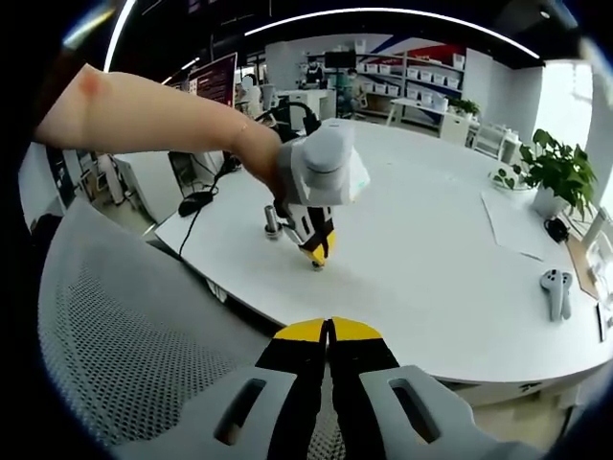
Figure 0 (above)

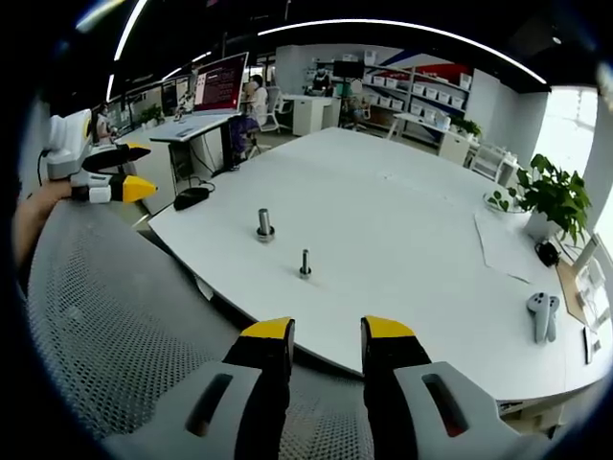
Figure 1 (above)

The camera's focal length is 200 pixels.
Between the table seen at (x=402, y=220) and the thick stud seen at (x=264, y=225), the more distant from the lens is the table.
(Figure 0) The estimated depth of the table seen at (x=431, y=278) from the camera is 11.9 in.
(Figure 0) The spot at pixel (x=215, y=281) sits 12.6 in from the camera.
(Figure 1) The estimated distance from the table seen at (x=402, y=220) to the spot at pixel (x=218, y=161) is 92.3 in.
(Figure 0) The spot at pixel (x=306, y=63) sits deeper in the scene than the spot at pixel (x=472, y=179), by 127.7 in.
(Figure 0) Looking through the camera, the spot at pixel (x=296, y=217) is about 8.9 in away.
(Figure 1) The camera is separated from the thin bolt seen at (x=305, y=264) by 12.9 in.
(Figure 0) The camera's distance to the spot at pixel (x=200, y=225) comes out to 17.2 in.
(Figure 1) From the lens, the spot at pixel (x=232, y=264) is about 13.5 in away.
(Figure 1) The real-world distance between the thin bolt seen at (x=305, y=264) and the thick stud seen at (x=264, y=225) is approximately 4.5 in.
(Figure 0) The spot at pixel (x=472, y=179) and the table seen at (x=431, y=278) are 21.3 in apart.
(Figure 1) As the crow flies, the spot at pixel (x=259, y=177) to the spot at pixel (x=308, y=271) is 15.4 in.
